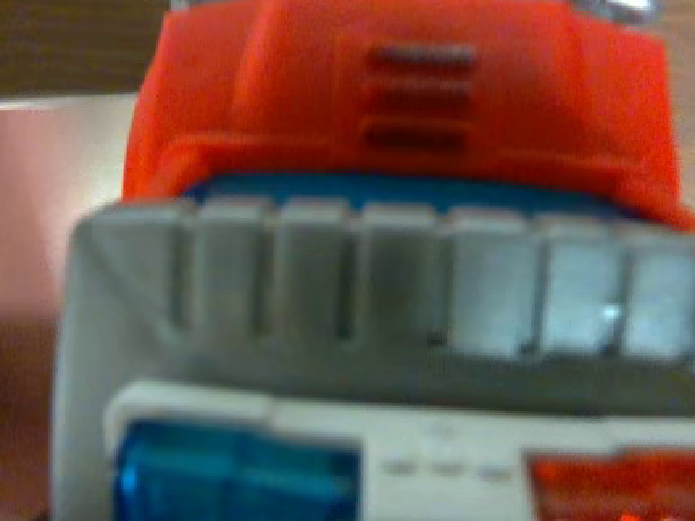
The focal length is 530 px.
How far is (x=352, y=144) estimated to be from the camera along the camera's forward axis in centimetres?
6.7

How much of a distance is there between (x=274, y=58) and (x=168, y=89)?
1.5cm

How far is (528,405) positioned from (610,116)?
4.1 cm

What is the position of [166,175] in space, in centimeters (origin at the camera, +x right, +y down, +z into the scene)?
(-2.3, -1.1, 6.7)

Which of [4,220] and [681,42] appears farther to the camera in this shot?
[4,220]

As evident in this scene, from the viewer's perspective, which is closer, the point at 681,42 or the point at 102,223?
the point at 102,223

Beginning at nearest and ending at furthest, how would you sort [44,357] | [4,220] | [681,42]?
[681,42] → [4,220] → [44,357]

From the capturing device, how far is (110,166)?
26.1cm

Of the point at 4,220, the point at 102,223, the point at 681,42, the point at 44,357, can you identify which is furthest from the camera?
the point at 44,357

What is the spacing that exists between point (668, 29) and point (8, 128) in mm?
305

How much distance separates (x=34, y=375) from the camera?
0.317 metres

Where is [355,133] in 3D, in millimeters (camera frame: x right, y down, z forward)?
(1, -16, 66)

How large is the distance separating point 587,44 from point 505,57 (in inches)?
0.56

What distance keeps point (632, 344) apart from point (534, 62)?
0.120 feet

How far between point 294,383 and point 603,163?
48 millimetres

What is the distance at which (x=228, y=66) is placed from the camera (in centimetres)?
6.8

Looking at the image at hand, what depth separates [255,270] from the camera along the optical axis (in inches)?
2.11

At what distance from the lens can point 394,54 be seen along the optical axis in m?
0.065

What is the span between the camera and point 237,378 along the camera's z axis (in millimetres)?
55

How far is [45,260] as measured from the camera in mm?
294

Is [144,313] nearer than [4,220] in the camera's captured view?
Yes

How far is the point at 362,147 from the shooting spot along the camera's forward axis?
0.218 feet

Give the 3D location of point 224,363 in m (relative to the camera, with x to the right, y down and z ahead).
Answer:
(-0.013, 0.011, 0.054)
